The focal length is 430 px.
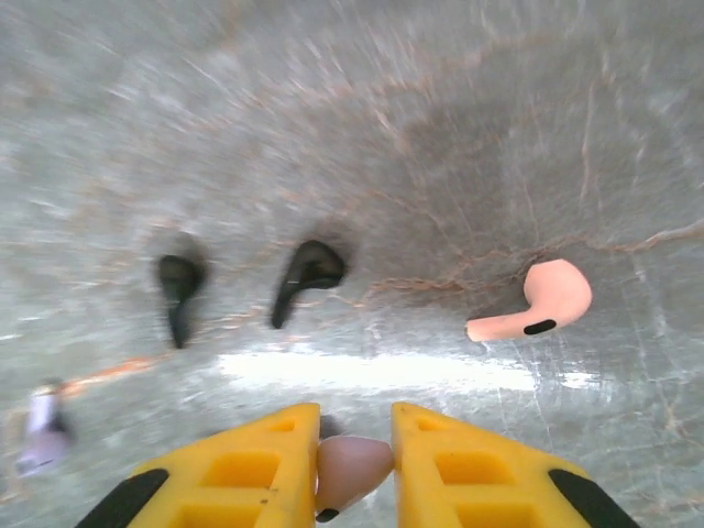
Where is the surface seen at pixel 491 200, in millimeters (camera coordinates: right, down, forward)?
(35, -16, 113)

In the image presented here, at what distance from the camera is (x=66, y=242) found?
5.74 inches

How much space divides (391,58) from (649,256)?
8.3 cm

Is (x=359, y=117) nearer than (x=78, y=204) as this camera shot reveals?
Yes

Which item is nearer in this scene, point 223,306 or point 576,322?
point 576,322

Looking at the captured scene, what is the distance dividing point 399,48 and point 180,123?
66 millimetres

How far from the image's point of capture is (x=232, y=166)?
12.6cm

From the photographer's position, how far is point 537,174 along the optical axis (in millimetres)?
109

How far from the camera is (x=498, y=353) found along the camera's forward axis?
0.123 metres

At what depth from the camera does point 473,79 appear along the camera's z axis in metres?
0.106

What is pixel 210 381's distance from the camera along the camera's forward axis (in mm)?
147

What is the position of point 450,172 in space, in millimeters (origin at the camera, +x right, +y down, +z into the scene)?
(25, -23, 113)

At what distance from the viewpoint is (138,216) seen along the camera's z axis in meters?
0.137

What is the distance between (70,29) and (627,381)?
0.619 feet

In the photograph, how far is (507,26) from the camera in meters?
0.102

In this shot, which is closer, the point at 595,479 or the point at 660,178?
the point at 660,178

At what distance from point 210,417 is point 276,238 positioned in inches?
2.83
